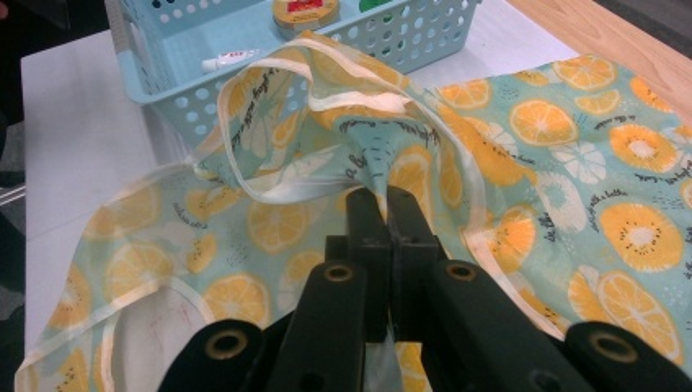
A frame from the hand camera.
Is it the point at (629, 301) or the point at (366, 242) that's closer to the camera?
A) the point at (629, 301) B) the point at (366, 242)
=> B) the point at (366, 242)
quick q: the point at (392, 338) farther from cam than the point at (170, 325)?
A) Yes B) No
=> B) No
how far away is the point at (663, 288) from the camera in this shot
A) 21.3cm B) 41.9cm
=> A) 21.3cm
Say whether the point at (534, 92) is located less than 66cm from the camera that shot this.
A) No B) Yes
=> B) Yes
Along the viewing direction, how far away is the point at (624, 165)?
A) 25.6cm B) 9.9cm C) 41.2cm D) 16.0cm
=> A) 25.6cm
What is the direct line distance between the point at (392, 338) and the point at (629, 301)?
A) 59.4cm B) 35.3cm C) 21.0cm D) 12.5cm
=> C) 21.0cm
